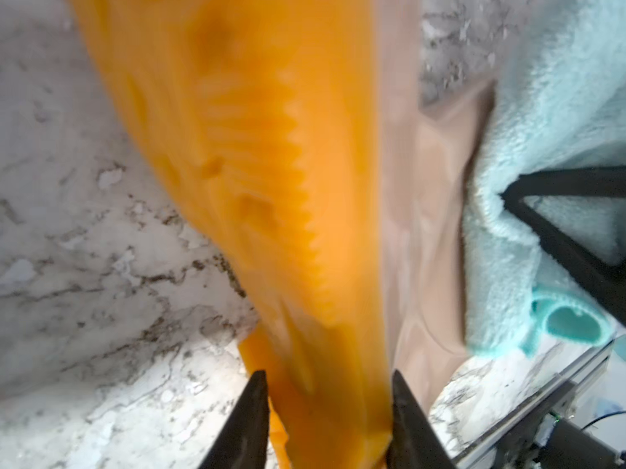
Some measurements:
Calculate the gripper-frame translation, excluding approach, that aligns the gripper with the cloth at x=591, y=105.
12 centimeters to the right and 8 centimeters up should do it.
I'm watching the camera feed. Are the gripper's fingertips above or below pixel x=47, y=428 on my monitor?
In the picture, the gripper's fingertips are above pixel x=47, y=428.
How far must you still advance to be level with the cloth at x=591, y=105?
Approx. 6 centimeters.
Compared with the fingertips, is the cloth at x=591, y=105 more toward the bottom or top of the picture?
The cloth at x=591, y=105 is closer to the top edge than the fingertips.
